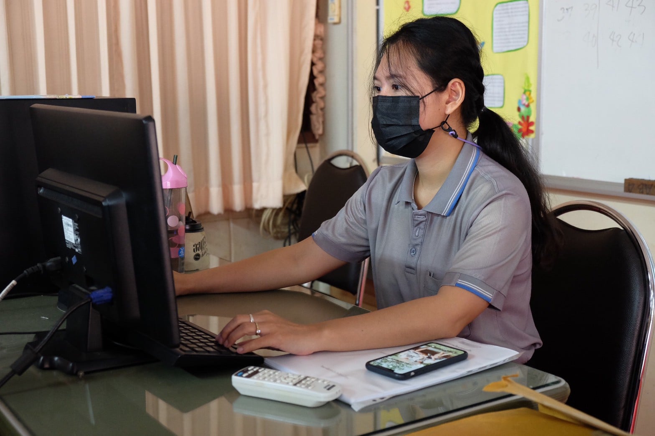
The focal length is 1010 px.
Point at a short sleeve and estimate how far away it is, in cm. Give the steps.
Location: (494, 248)
Edges: (474, 292), (520, 193)
Apparent span = sqrt((520 - 474)^2 + (292 - 193)^2) = 109 px
Real span ≈ 18.1 cm
Depth = focal length * real span / apparent span = 1010 * 18.1 / 109 = 167.7 cm
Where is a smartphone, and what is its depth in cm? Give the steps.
Location: (416, 361)
Edges: (367, 368), (465, 351)
Apparent span = sqrt((465 - 367)^2 + (368 - 351)^2) = 99 px
Real span ≈ 14.2 cm
Depth = focal length * real span / apparent span = 1010 * 14.2 / 99 = 144.9 cm
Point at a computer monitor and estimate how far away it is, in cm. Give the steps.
Location: (105, 231)
Edges: (87, 110), (123, 363)
Apparent span = sqrt((123 - 87)^2 + (363 - 110)^2) = 256 px
Real span ≈ 35.7 cm
Depth = focal length * real span / apparent span = 1010 * 35.7 / 256 = 140.8 cm
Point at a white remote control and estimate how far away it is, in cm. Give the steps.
Location: (284, 386)
Edges: (232, 378), (341, 394)
Apparent span = sqrt((341 - 232)^2 + (394 - 378)^2) = 110 px
Real span ≈ 14.6 cm
Depth = focal length * real span / apparent span = 1010 * 14.6 / 110 = 134.1 cm
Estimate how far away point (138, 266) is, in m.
1.38
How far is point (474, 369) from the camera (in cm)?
144.2
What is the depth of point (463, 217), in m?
1.77
